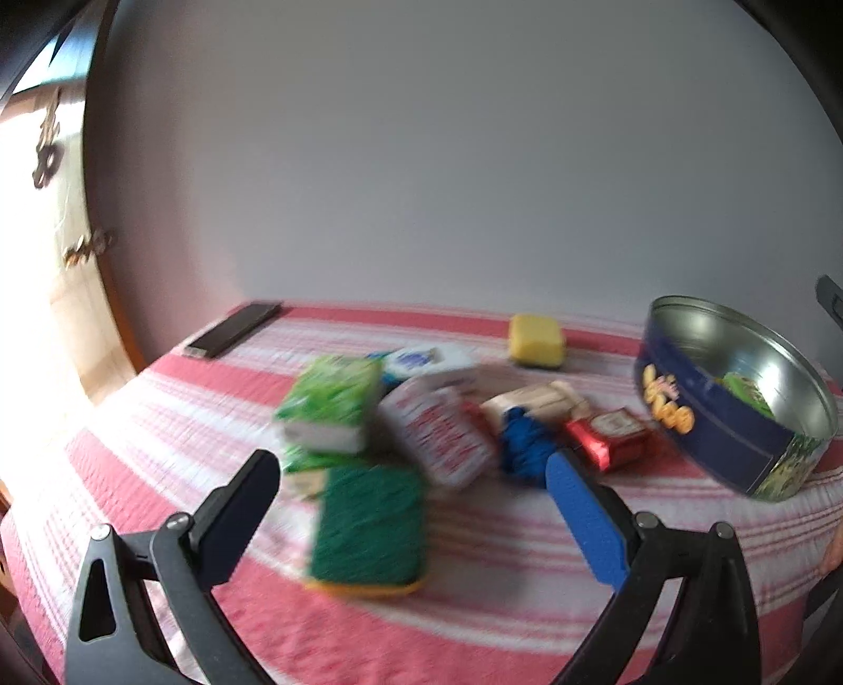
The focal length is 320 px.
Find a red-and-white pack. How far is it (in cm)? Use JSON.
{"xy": [440, 437], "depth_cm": 18.0}
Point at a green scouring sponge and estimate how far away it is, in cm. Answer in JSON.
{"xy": [369, 527], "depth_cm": 13.2}
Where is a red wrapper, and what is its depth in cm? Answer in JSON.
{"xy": [606, 437], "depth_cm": 17.6}
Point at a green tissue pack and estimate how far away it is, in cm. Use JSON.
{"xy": [329, 405], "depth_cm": 17.4}
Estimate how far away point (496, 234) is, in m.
0.364
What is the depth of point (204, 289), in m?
0.493
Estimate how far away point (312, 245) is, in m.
0.419
